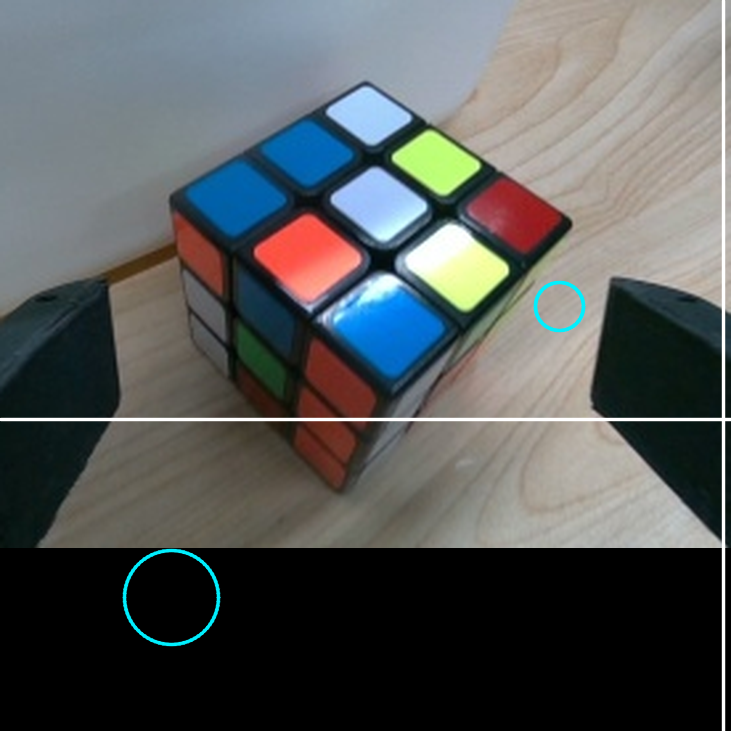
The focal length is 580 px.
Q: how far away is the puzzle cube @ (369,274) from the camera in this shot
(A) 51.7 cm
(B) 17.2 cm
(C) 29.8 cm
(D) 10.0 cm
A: (D)
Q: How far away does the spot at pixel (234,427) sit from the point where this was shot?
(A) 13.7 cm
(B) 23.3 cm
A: (A)
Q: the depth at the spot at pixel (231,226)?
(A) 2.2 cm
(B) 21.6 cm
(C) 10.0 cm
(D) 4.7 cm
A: (C)
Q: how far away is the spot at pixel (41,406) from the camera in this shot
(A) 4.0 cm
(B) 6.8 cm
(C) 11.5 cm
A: (B)
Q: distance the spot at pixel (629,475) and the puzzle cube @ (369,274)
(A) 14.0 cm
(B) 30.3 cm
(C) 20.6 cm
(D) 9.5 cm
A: (D)
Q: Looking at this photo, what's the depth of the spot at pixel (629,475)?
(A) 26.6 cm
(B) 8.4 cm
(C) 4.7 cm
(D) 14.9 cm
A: (D)
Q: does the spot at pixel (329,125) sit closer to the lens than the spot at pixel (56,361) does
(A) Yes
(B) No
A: (B)
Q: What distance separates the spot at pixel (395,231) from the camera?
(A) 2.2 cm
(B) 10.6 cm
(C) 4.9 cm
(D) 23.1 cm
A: (B)
